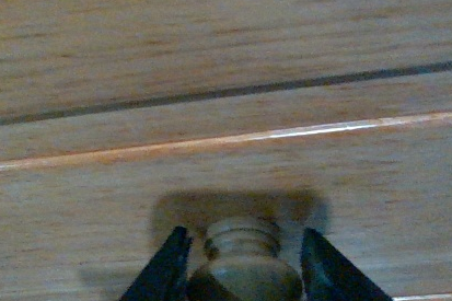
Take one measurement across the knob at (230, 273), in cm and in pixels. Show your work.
Actual span ≈ 2.2 cm
Edges: (193, 273), (297, 273)
Span in pixels = 297 - 193 = 104 px
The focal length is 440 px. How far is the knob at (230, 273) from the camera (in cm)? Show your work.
Distance = focal length · actual span / span in pixels = 440 · 2.2 / 104 = 9.3 cm
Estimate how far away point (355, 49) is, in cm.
7.2
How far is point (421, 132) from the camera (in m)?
0.082
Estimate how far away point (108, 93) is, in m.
0.079
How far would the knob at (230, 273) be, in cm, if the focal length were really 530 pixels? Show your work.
Distance = focal length · actual span / span in pixels = 530 · 2.2 / 104 = 11.2 cm
